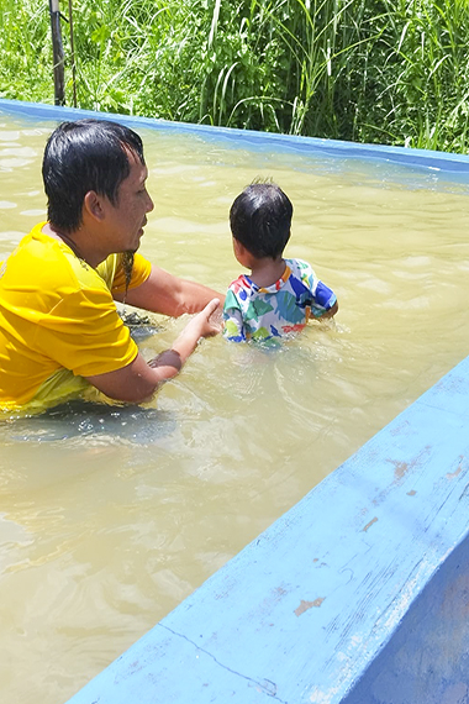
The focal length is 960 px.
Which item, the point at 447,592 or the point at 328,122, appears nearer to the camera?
the point at 447,592

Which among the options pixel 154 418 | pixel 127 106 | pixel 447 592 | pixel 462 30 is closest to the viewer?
pixel 447 592

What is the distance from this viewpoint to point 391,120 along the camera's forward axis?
6015 millimetres

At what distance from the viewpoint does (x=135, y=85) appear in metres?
6.87

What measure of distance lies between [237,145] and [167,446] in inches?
136

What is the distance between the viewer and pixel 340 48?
5834 mm

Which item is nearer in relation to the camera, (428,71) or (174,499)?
(174,499)

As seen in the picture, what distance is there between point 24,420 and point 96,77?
5.42 metres

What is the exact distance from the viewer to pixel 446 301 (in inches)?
133

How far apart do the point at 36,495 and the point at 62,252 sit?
1.90 feet

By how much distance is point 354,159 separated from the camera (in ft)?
17.2

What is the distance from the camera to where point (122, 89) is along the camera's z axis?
22.7ft

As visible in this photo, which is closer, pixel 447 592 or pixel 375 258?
pixel 447 592

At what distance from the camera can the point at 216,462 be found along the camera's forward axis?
2.34 metres

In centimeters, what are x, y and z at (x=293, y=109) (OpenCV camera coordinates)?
(38, -157, 617)

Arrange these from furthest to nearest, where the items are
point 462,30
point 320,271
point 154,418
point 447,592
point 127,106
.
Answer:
point 127,106, point 462,30, point 320,271, point 154,418, point 447,592

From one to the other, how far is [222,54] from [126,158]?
382cm

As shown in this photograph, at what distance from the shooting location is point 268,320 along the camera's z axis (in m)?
3.04

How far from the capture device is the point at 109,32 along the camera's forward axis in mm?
7512

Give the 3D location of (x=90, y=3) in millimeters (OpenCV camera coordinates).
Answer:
(-1200, -2912, 7849)

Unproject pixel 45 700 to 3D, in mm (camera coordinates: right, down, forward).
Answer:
(-301, 551, 1555)

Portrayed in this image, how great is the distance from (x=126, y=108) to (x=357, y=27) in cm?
190

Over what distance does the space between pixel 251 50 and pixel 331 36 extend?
0.50 meters
